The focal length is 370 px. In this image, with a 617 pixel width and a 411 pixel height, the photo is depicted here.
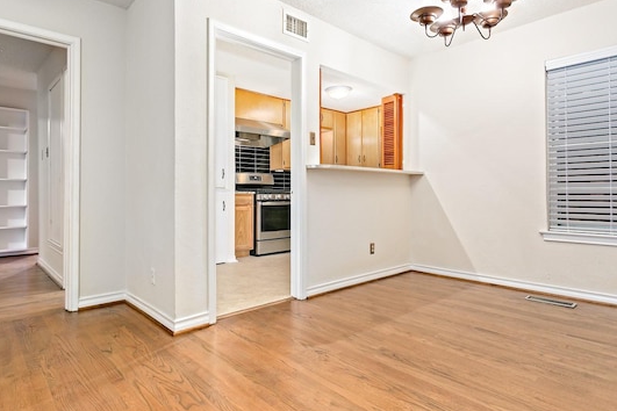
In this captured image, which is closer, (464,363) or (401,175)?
(464,363)

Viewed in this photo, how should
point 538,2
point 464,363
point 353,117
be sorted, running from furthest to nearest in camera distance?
point 353,117, point 538,2, point 464,363

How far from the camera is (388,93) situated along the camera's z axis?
176 inches

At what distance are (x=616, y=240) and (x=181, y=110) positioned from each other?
3.61 m

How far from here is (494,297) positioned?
3.44 m

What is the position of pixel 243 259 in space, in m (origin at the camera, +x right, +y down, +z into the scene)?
(-0.91, 0.74, 5.05)

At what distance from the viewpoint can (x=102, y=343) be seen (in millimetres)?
2220

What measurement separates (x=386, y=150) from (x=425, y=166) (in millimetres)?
494

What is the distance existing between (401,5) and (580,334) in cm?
281

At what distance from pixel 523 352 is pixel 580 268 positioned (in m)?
1.62

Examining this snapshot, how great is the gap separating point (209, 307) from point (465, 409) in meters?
1.64

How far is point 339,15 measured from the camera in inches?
130

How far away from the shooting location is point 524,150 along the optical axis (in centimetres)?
368

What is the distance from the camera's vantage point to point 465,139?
406cm

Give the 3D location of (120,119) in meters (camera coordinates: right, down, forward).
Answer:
(-1.62, -0.74, 3.01)

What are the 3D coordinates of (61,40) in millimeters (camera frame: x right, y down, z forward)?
(-1911, -1277, 2645)

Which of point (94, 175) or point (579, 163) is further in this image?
point (579, 163)

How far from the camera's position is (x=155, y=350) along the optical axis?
2.15 m

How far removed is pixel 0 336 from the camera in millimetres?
2286

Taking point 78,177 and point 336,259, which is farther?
point 336,259

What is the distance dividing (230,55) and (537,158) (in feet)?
10.8

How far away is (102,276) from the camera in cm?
295

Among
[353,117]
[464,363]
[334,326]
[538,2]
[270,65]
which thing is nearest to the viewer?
[464,363]
